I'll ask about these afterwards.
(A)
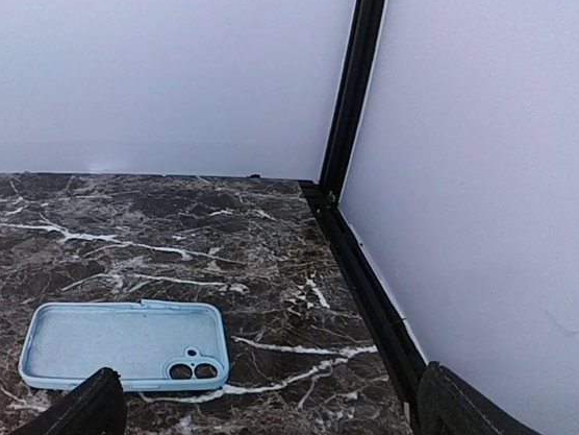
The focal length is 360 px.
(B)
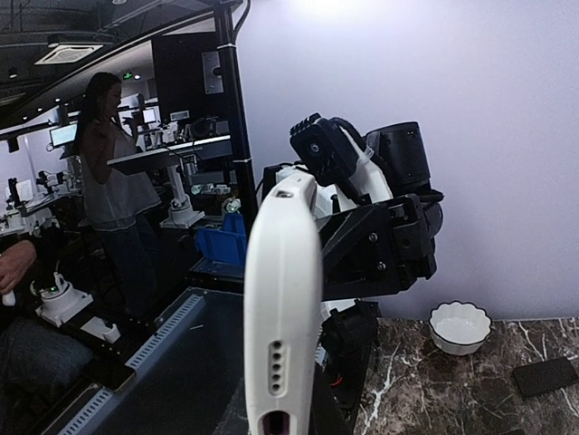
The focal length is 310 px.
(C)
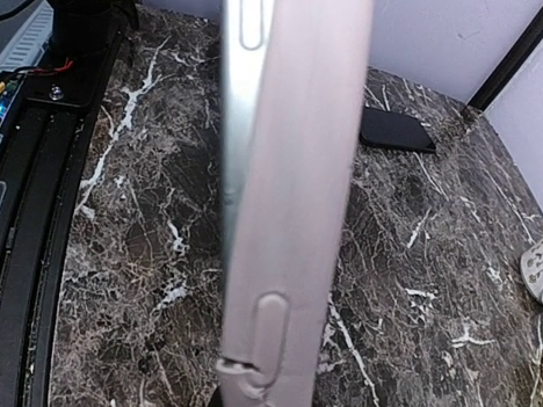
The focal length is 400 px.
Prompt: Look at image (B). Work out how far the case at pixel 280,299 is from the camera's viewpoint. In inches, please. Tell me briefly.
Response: Roughly 2.0 inches from the viewpoint.

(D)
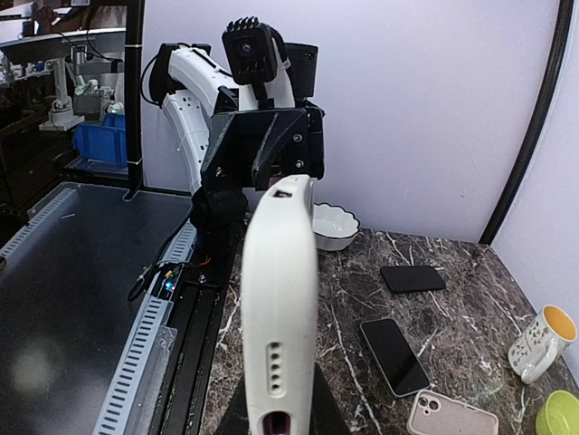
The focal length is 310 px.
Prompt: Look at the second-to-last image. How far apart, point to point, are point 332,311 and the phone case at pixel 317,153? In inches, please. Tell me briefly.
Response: That's roughly 11.3 inches.

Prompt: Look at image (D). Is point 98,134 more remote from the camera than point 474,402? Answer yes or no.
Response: Yes.

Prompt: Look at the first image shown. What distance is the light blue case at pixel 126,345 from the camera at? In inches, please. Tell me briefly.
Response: The light blue case at pixel 126,345 sits about 9.0 inches away.

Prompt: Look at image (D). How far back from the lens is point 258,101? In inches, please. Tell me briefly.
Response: Approximately 10.0 inches.

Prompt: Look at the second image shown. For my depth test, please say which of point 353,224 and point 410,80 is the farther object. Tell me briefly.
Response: Point 410,80 is further.

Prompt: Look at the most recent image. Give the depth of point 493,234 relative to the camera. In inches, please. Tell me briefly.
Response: About 30.9 inches from the camera.

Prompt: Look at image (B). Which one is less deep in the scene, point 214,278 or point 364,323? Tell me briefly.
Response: I'd say point 364,323.

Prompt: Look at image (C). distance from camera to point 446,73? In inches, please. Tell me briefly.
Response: Approximately 29.0 inches.

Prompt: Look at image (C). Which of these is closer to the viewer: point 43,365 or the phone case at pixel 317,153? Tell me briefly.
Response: The phone case at pixel 317,153 sits closer.

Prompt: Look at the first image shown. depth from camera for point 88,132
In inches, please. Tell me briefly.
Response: Close to 17.3 inches.

